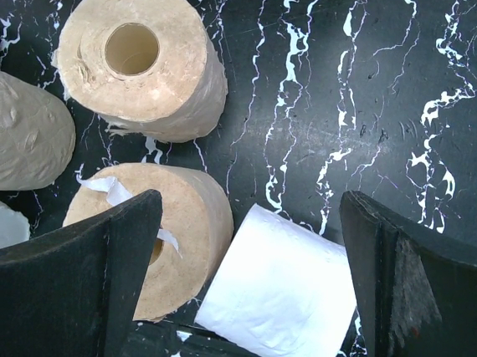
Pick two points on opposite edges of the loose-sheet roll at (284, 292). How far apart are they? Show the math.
Real span ≈ 9.9 cm
Edges: (221, 262), (348, 324)
Span in the image = sqrt((348 - 221)^2 + (324 - 262)^2) = 141 px
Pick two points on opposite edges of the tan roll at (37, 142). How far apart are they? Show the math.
Real span ≈ 9.9 cm
Edges: (37, 87), (37, 188)
Span in the image = 188 - 87 = 101 px
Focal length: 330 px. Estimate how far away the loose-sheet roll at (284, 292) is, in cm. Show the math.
Distance = focal length * real span / span in the image = 330 * 9.9 / 141 = 23.2 cm
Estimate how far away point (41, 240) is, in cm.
8.6
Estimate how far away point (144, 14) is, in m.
0.243
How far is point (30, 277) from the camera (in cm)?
6.5
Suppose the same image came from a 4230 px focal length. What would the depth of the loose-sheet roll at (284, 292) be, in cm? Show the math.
Distance = focal length * real span / span in the image = 4230 * 9.9 / 141 = 297.0 cm
